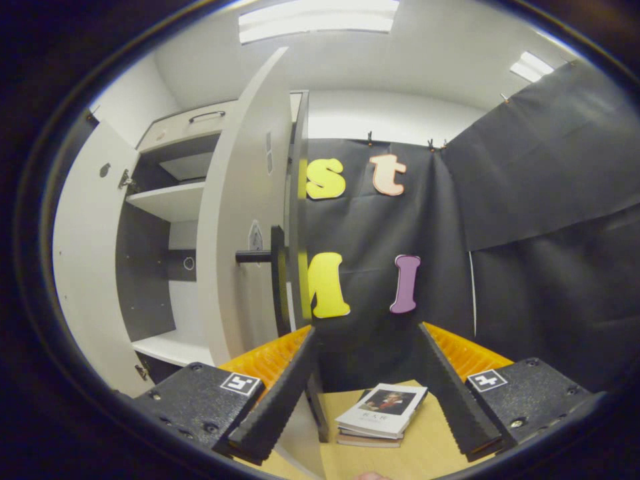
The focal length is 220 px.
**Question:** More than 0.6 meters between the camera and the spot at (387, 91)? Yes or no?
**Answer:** Yes.

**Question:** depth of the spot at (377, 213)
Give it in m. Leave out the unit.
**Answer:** 0.886

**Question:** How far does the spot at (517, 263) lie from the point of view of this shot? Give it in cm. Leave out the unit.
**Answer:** 55.0

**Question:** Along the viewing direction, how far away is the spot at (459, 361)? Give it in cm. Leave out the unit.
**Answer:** 7.6

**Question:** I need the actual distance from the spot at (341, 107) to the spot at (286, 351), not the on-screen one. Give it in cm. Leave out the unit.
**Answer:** 150.5

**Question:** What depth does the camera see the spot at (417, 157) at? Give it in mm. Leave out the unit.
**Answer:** 970

